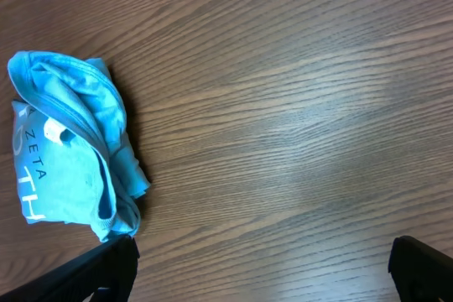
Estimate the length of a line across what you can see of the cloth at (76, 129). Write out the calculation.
Actual size ≈ 19.5 cm
Edges: (68, 57), (87, 223)
Apparent size = √((87 - 68)² + (223 - 57)²) = 167 px
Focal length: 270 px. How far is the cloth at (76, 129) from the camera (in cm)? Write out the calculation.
Depth = focal length · actual size / apparent size = 270 · 19.5 / 167 = 31.5 cm
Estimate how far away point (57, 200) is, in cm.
31.7
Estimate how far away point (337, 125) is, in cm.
30.1
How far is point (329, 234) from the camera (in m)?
0.31
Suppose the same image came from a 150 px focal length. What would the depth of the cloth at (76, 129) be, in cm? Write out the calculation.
Depth = focal length · actual size / apparent size = 150 · 19.5 / 167 = 17.5 cm
